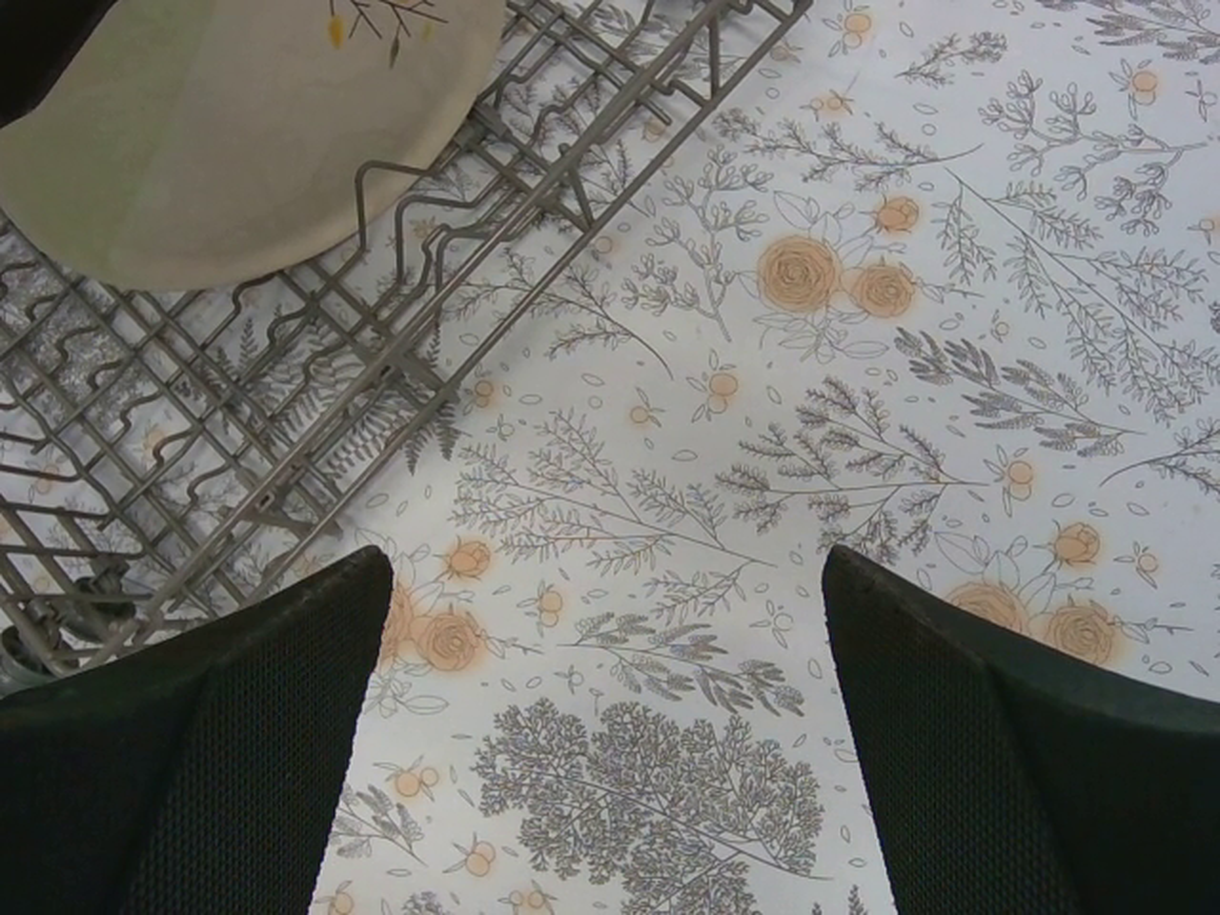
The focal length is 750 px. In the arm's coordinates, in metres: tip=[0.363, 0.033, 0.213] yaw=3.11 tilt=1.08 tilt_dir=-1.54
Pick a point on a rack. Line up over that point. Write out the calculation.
Rack: at (193, 437)
Going straight down, the gripper lands at: (659, 594)
Error right in the picture ~ -0.236 m
Error up in the picture ~ 0.077 m
Picture right, in the arm's axes = (cos(yaw), sin(yaw)) = (cos(3.11), sin(3.11)) = (-1.000, 0.032)
Picture up, in the arm's axes = (-sin(yaw), cos(yaw)) = (-0.032, -1.000)
Move = error right * picture right + error up * picture up = -0.236 * (-1.000, 0.032) + 0.077 * (-0.032, -1.000) = (0.234, -0.085) m
New position = tip + move = (0.363, 0.033) + (0.234, -0.085) = (0.597, -0.052) m
Length of the move = sqrt(0.234**2 + (-0.085)**2) = 0.249 m
Lined up to begin with (within 0.02 m)? 0.249 >= 0.02, so no
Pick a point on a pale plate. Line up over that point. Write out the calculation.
Pale plate: at (218, 170)
Going straight down, the gripper lands at: (659, 594)
Error right in the picture ~ -0.191 m
Error up in the picture ~ 0.182 m
Picture right, in the arm's axes = (cos(yaw), sin(yaw)) = (cos(3.11), sin(3.11)) = (-1.000, 0.032)
Picture up, in the arm's axes = (-sin(yaw), cos(yaw)) = (-0.032, -1.000)
Move = error right * picture right + error up * picture up = -0.191 * (-1.000, 0.032) + 0.182 * (-0.032, -1.000) = (0.185, -0.188) m
New position = tip + move = (0.363, 0.033) + (0.185, -0.188) = (0.548, -0.155) m
Length of the move = sqrt(0.185**2 + (-0.188)**2) = 0.264 m
Lined up to begin with (within 0.02 m)? 0.264 >= 0.02, so no
